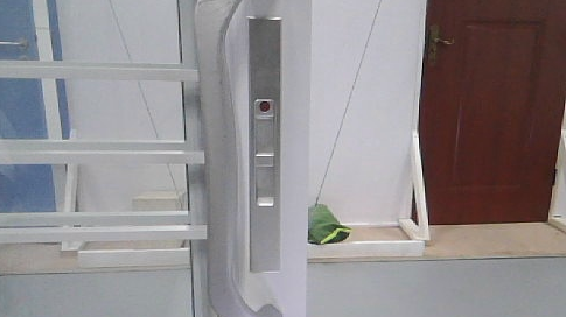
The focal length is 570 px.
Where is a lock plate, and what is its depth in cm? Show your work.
Location: (264, 143)
Opposite edges: (264, 18), (264, 272)
Size in pixels = 272 - 18 = 254 px
True size: about 21.3 cm
Depth = focal length * true size / size in pixels = 570 * 21.3 / 254 = 47.8 cm
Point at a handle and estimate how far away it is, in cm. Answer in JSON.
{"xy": [217, 153], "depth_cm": 46.9}
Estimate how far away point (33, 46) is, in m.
0.489
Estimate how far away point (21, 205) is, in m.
0.524
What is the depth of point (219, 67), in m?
0.422
